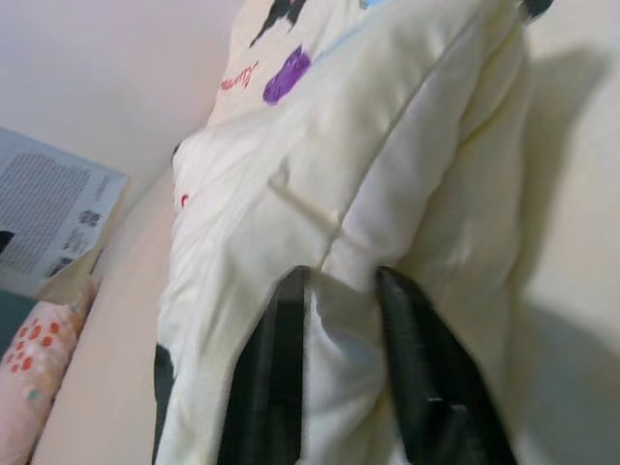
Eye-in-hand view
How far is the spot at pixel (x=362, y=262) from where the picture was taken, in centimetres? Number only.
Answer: 11.3
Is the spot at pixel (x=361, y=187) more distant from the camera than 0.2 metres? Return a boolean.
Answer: False
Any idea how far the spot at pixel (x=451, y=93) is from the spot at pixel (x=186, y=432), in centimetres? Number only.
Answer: 13.5
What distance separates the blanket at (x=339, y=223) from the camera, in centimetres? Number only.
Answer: 11.6
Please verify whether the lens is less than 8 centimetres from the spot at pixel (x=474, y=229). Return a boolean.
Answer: False
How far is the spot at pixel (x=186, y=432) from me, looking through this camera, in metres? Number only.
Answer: 0.119
